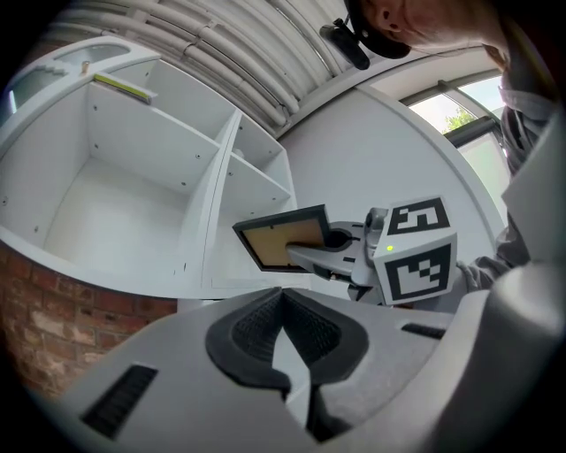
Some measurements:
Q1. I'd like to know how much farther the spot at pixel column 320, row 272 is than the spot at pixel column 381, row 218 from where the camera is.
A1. 25 millimeters

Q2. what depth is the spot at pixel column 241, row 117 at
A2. 446 millimeters

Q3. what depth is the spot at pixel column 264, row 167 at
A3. 671 millimeters

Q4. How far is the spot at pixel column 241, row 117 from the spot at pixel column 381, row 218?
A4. 609 millimeters

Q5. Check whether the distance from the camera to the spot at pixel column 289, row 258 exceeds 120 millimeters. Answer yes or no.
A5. Yes

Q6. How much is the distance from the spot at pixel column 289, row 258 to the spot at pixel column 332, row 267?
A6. 83 millimeters

